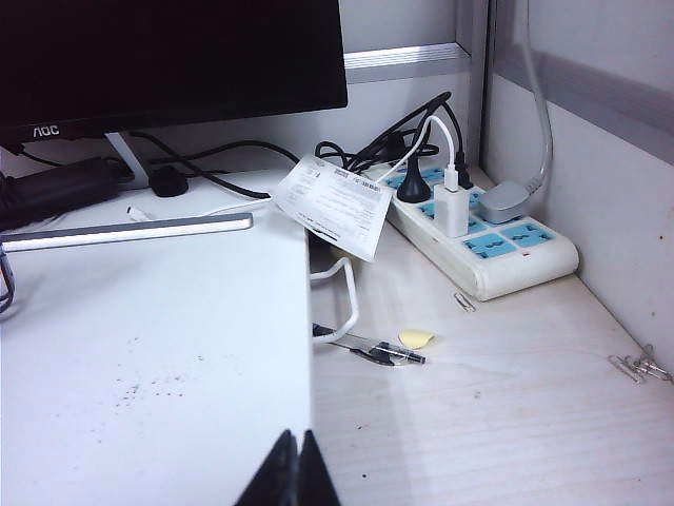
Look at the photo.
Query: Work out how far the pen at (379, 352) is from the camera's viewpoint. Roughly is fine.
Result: Maybe 0.35 m.
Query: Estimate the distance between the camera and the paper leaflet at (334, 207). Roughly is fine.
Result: About 0.45 m from the camera.
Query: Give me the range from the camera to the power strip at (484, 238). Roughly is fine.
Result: I'd say 0.43 m.
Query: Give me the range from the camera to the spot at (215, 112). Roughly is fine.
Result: It's 0.43 m away.
